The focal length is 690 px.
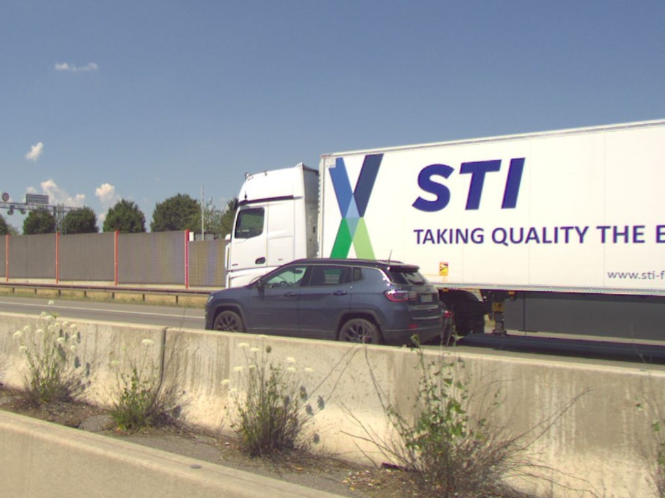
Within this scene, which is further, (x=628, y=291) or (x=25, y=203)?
(x=25, y=203)

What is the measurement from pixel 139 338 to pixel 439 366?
642cm

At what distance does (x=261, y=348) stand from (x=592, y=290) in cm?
584

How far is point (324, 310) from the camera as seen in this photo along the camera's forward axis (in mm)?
11442

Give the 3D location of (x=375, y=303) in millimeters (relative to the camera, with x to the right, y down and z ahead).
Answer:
(626, 826, 10995)

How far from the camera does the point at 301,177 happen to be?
16286 millimetres

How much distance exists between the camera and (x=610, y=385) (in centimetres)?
1005

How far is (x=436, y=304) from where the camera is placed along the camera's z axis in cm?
1062

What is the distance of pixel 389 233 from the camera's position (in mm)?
15036

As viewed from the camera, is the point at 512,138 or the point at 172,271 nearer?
the point at 512,138

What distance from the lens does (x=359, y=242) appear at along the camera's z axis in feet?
50.3

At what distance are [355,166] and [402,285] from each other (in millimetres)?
5107

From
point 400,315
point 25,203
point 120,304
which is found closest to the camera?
point 400,315

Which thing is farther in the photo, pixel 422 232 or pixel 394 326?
pixel 422 232

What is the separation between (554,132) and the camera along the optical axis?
44.6ft

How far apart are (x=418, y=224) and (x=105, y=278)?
3182 centimetres

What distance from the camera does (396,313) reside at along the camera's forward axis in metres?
10.9

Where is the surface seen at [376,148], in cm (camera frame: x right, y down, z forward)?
(89, -209, 1521)

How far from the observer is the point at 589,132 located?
13530 mm

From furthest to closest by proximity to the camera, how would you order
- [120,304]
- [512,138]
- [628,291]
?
[120,304] → [512,138] → [628,291]

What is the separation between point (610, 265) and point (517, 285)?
1.53 meters

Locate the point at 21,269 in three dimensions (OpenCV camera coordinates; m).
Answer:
(-22.28, 1.46, 46.56)

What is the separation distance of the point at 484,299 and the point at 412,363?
5.20 ft
